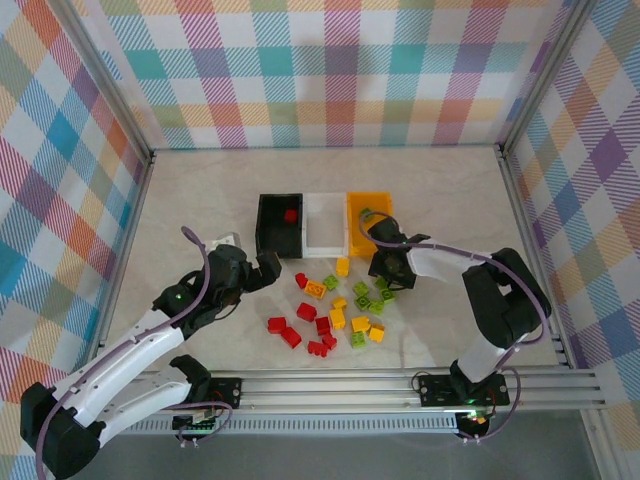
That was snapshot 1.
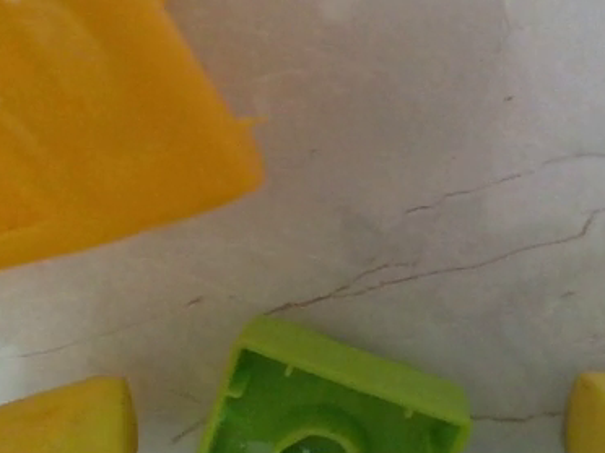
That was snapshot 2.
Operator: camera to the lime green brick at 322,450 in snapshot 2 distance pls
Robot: 3.6 inches from the camera.
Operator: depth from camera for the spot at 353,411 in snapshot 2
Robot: That's 3.5 inches.
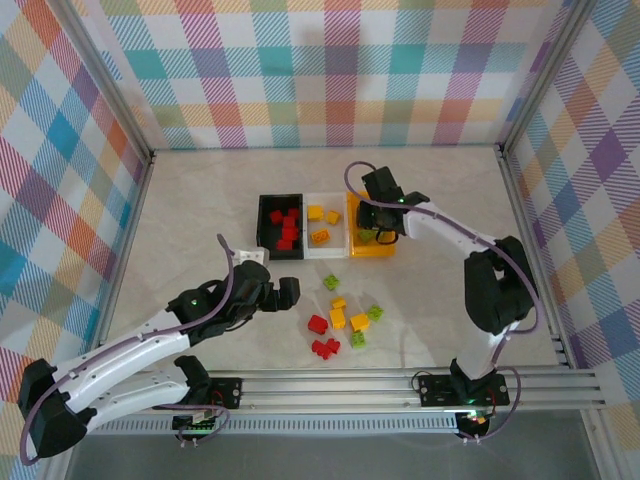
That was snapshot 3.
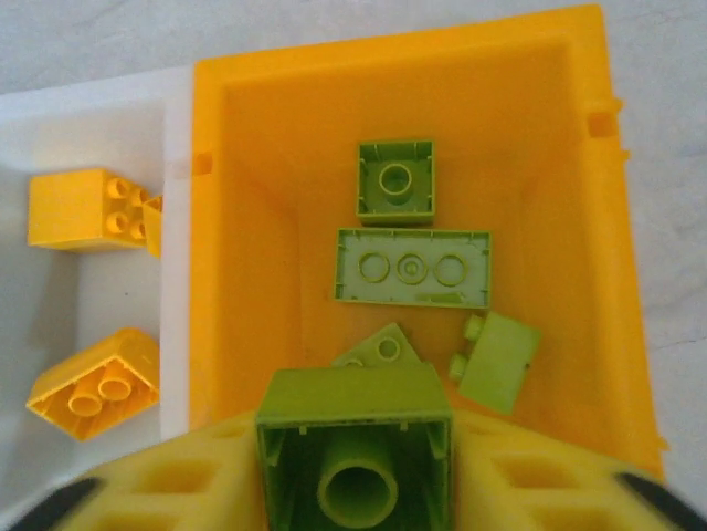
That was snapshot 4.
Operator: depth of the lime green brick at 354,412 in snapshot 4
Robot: I'd say 2.9 inches.
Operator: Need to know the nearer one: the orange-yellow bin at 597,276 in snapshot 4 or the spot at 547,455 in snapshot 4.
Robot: The spot at 547,455 in snapshot 4, it seems.
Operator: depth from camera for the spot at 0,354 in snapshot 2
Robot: It's roughly 4.1 inches from the lens.
